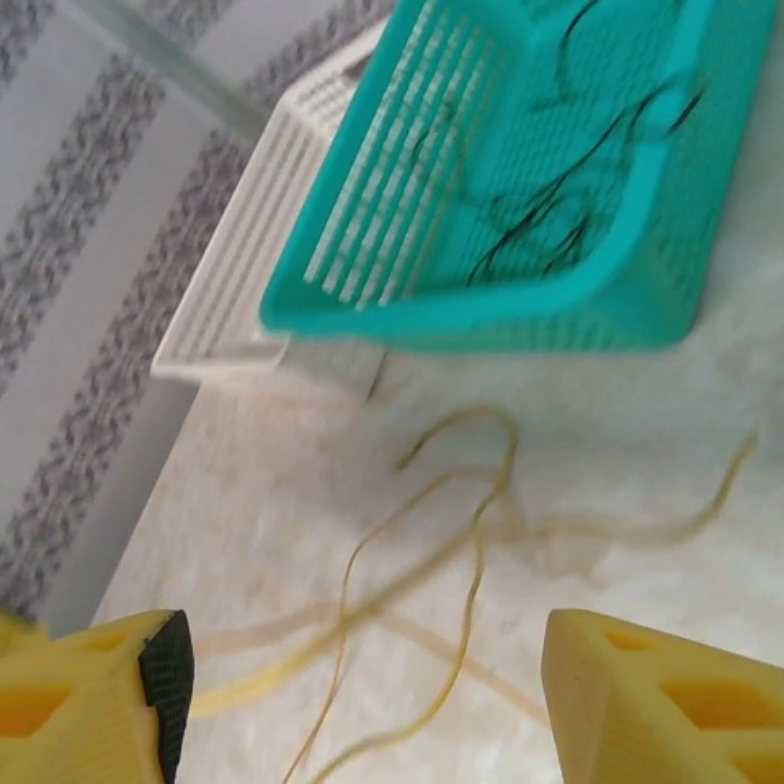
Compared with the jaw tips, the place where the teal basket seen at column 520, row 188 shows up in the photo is higher.
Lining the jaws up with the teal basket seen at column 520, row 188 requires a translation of 10.7 cm to the right and 1.2 cm up.
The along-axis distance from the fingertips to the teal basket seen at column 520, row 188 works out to 38.1 cm.
